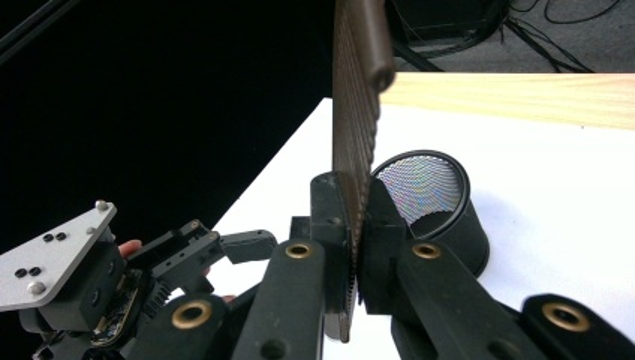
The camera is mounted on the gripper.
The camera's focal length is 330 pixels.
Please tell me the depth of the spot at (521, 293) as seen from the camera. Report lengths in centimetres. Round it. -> 26
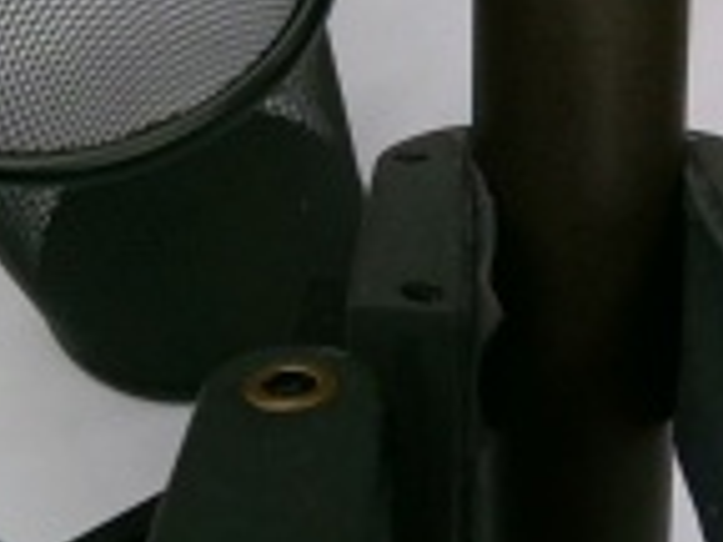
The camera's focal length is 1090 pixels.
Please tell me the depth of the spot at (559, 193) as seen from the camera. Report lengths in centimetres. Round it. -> 8
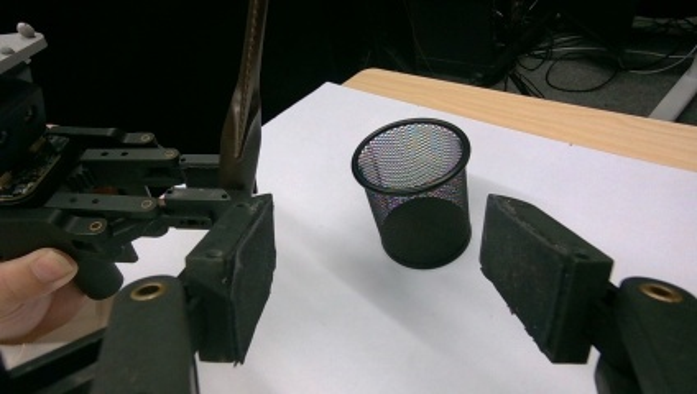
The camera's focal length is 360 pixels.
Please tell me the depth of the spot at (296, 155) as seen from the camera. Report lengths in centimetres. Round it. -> 49
